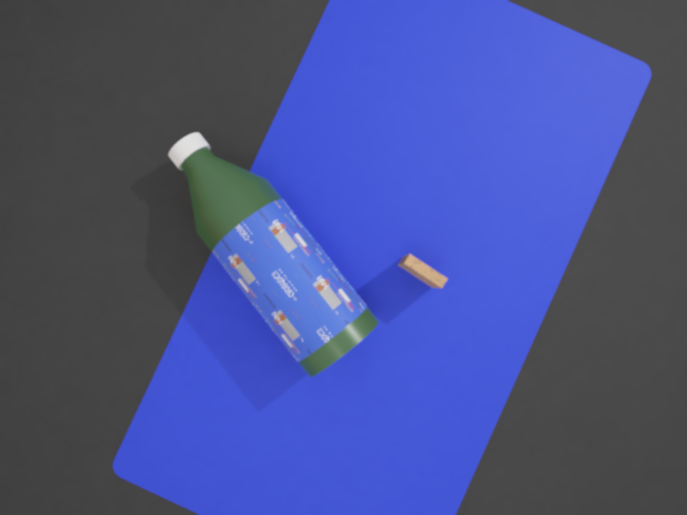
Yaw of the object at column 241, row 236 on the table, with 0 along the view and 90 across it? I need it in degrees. about 39 degrees
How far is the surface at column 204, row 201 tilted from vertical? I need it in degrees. about 53 degrees
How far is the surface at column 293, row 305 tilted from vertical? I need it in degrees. about 77 degrees
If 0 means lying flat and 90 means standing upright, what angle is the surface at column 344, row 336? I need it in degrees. about 14 degrees
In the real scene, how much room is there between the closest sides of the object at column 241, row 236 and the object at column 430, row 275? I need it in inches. about 1.6 inches
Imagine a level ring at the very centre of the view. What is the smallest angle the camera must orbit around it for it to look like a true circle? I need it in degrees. about 2 degrees
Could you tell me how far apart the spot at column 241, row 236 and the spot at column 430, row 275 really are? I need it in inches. about 5.6 inches
